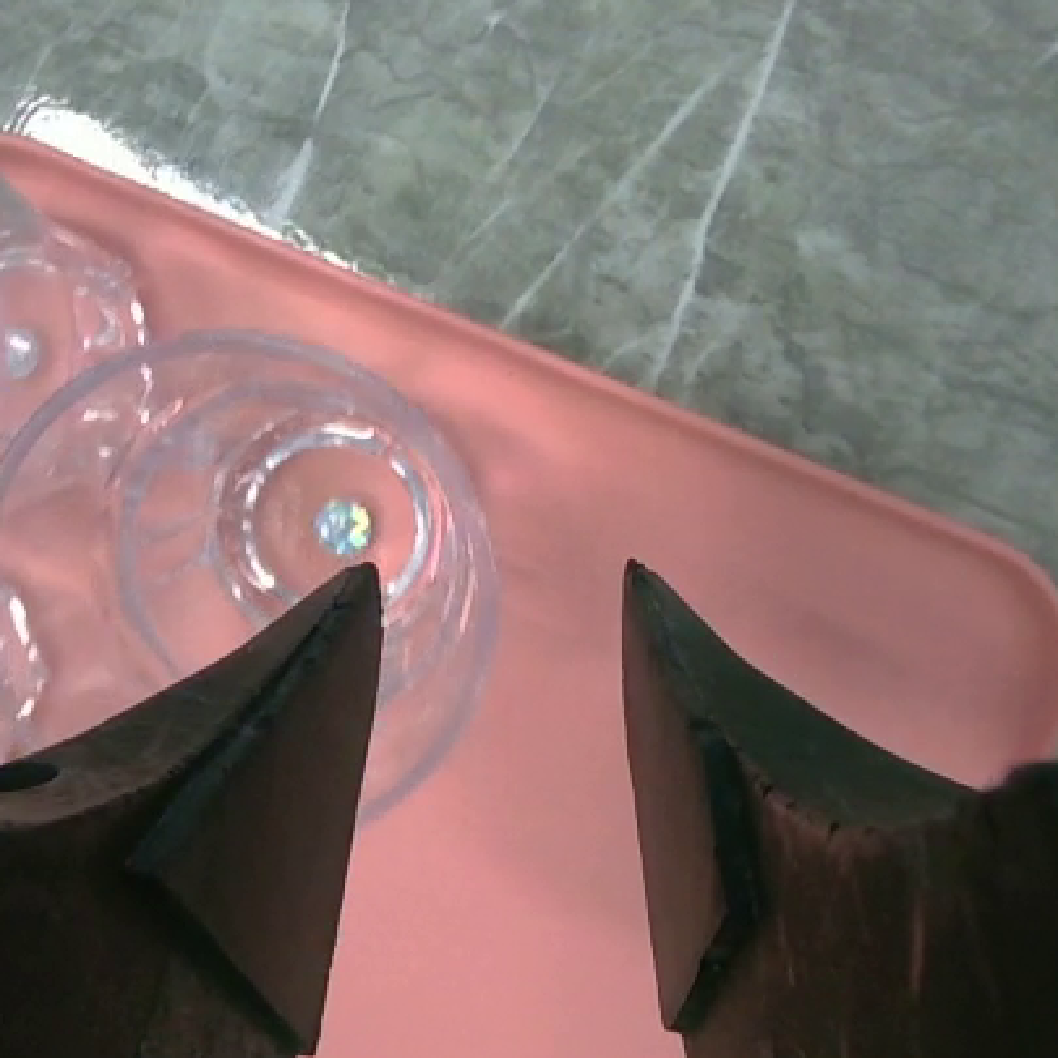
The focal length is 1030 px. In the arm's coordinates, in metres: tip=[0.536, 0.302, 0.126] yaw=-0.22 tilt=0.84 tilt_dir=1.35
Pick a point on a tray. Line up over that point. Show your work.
Tray: at (492, 978)
Spot straight below the gripper: (514, 525)
Error right in the picture ≈ -0.005 m
Error up in the picture ≈ -0.115 m
Picture right, in the arm's axes = (cos(yaw), sin(yaw)) = (cos(-0.22), sin(-0.22)) = (0.976, -0.218)
Picture up, in the arm's axes = (-sin(yaw), cos(yaw)) = (0.218, 0.976)
Move = error right * picture right + error up * picture up = -0.005 * (0.976, -0.218) + (-0.115) * (0.218, 0.976) = (-0.030, -0.111) m
Target = tip + move = (0.536, 0.302) + (-0.030, -0.111) = (0.506, 0.191) m
Length of the move = sqrt((-0.030)^2 + (-0.111)^2) = 0.115 m
Lined up already (within 0.02 m)? 0.115 >= 0.02, so no
